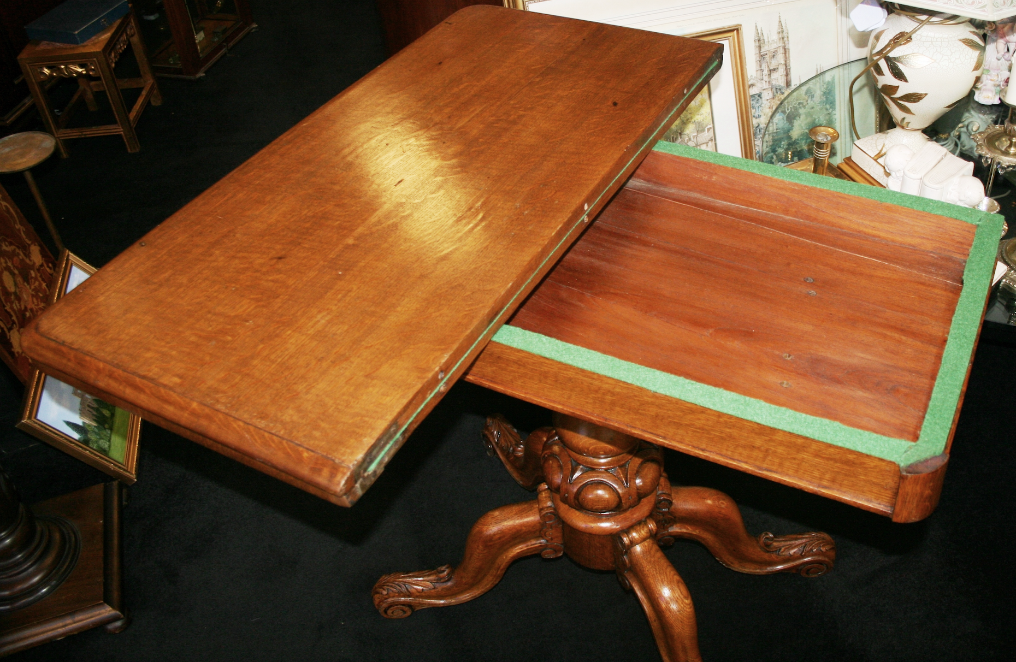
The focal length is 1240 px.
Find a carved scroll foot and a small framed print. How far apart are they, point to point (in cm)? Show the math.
Carved scroll foot: at (476, 563), depth ≈ 185.9 cm
Small framed print: at (80, 407), depth ≈ 210.5 cm
Offset in the image plane ≈ 71.2 cm
Depth offset = 210.5 − 185.9 = 24.6 cm
Total distance = √(offset in the image plane² + depth offset²) = √(71.2² + 24.6²) = 75.3 cm
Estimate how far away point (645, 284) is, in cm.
159.3
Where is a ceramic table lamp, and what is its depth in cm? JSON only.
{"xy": [919, 79], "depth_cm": 190.8}
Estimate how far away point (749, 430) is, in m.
1.304
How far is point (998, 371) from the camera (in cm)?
224.1
